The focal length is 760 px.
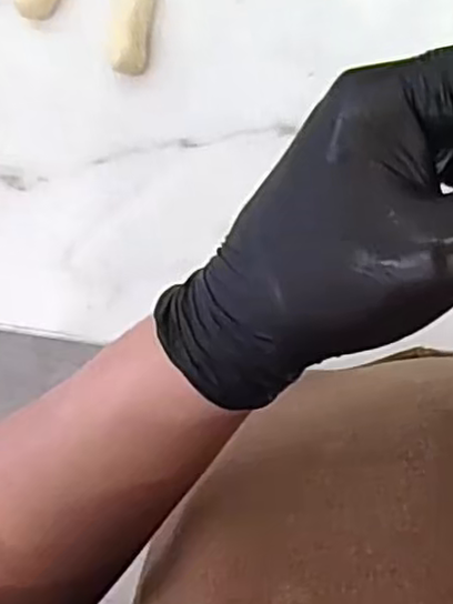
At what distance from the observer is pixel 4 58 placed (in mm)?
581

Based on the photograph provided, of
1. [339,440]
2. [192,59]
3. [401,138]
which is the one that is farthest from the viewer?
[192,59]

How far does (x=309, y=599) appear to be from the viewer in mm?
211

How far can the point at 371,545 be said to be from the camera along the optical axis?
0.771ft

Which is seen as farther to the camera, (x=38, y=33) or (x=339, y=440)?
(x=38, y=33)

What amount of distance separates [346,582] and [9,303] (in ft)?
1.348

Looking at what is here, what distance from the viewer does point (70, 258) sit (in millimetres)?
568

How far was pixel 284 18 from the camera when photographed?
54.3 cm

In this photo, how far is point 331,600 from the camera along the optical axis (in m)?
0.210

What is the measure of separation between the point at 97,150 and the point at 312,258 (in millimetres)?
377

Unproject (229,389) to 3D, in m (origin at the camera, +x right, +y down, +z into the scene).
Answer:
(0.001, 0.028, 0.243)

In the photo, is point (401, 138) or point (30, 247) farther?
point (30, 247)

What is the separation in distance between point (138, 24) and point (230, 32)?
0.209 feet

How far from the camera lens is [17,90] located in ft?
1.891

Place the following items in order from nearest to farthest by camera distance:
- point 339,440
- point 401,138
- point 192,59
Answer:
point 401,138
point 339,440
point 192,59

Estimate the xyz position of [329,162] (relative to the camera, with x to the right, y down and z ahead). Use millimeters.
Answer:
(30, -40, 218)

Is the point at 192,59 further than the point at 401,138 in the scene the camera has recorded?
Yes

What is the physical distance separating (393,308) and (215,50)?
384mm

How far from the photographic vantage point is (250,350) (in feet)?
0.776

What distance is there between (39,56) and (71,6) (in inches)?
1.65

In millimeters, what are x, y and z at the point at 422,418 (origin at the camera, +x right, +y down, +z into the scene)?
(85, 51, 325)

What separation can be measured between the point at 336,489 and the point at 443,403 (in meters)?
0.087

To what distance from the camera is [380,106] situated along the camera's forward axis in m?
0.213
